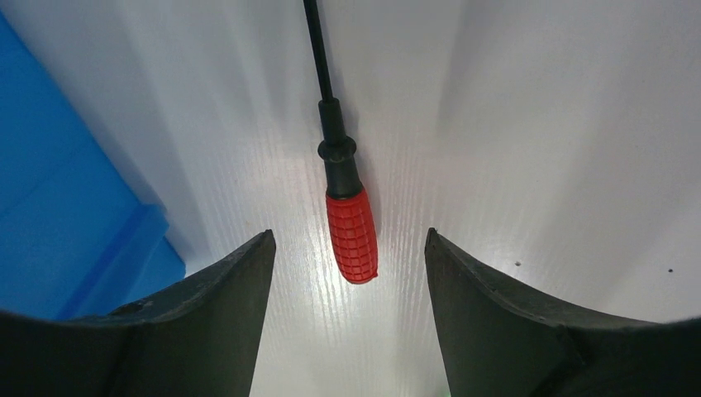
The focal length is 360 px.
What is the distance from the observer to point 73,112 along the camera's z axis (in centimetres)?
14.9

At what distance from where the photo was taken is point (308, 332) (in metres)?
0.260

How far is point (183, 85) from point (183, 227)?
84mm

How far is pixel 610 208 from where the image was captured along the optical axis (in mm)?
180

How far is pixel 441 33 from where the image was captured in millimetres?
129

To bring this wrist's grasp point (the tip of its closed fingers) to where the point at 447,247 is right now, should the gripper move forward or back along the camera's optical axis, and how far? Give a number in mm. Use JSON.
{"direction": "back", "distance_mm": 28}

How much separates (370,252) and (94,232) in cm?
12.3

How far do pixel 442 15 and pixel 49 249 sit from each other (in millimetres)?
166

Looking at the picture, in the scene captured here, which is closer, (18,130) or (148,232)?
(18,130)

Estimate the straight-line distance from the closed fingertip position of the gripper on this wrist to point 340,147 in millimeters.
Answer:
38

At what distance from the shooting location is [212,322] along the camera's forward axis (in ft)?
0.269

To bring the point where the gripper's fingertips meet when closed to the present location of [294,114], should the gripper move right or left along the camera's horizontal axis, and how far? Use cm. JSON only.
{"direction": "left", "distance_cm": 2.3}

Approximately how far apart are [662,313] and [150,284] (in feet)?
1.043

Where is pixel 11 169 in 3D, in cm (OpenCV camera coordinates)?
(-11.7, -1.0, 12.1)

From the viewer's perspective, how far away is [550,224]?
0.616 ft

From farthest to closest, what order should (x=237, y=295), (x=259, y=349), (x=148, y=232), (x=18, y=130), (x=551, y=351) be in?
(x=259, y=349) > (x=148, y=232) > (x=18, y=130) > (x=237, y=295) > (x=551, y=351)

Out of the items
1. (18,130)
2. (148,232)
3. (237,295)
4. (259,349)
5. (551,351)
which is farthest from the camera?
(259,349)

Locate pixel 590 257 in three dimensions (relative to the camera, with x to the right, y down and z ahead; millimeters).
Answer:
(137, 34, 204)

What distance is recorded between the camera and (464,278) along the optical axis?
0.097 metres

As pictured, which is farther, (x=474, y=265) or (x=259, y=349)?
(x=259, y=349)

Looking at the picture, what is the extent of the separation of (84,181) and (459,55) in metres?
0.162

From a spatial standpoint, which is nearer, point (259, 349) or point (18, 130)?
point (18, 130)

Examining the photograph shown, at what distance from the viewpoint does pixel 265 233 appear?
0.474 ft

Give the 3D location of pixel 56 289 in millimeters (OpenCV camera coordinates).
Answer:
(-109, 33, 129)

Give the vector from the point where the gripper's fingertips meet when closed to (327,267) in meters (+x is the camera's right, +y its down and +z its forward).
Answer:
(-0.014, 0.024, 0.063)

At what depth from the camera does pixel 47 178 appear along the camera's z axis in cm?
13.3

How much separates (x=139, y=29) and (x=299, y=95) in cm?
6.2
